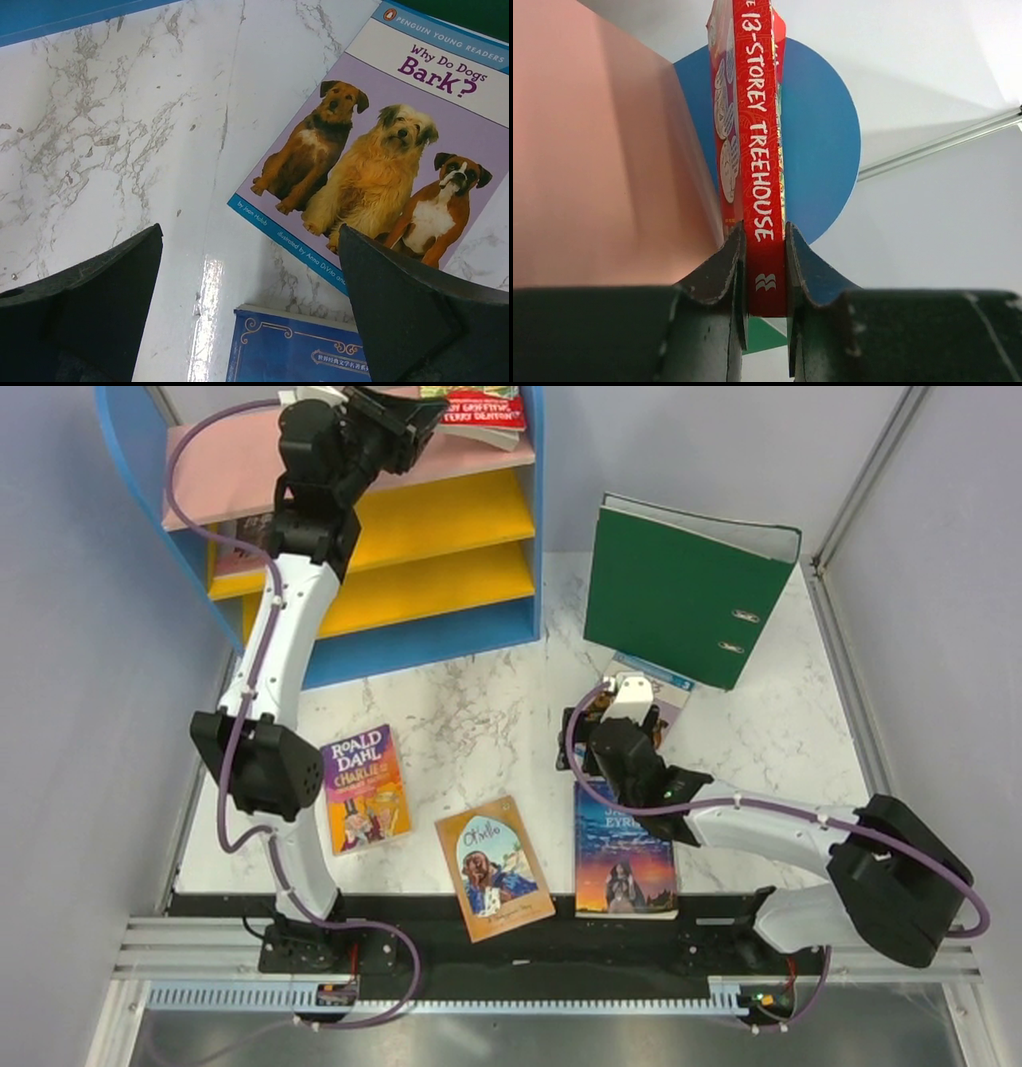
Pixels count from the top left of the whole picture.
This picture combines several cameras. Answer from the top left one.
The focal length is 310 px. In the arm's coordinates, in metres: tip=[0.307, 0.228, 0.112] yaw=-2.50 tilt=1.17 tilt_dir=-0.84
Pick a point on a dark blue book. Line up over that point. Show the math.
Dark blue book: at (294, 350)
Spot straight below the gripper: (276, 254)
Offset right in the picture ≈ 0.014 m
Offset up in the picture ≈ -0.064 m
Picture right, in the arm's axes = (cos(yaw), sin(yaw)) = (cos(-2.50), sin(-2.50)) = (-0.801, -0.598)
Picture up, in the arm's axes = (-sin(yaw), cos(yaw)) = (0.598, -0.801)
Move = offset right · picture right + offset up · picture up = 0.014 · (-0.801, -0.598) + (-0.064) · (0.598, -0.801) = (-0.049, 0.043) m
New position = tip + move = (0.307, 0.228) + (-0.049, 0.043) = (0.258, 0.271) m
Distance to move = √((-0.049)² + 0.043²) = 0.065 m
Lined up already (within 0.02 m)? 0.065 ≥ 0.02, so no
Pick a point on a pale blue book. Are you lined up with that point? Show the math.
Pale blue book: at (374, 152)
Spot straight below the gripper: (276, 254)
Offset right in the picture ≈ 0.079 m
Offset up in the picture ≈ 0.074 m
Picture right, in the arm's axes = (cos(yaw), sin(yaw)) = (cos(-2.50), sin(-2.50)) = (-0.801, -0.598)
Picture up, in the arm's axes = (-sin(yaw), cos(yaw)) = (0.598, -0.801)
Move = offset right · picture right + offset up · picture up = 0.079 · (-0.801, -0.598) + 0.074 · (0.598, -0.801) = (-0.019, -0.107) m
New position = tip + move = (0.307, 0.228) + (-0.019, -0.107) = (0.288, 0.121) m
Distance to move = √((-0.019)² + (-0.107)²) = 0.109 m
Lined up (within 0.02 m)? 0.109 ≥ 0.02, so no
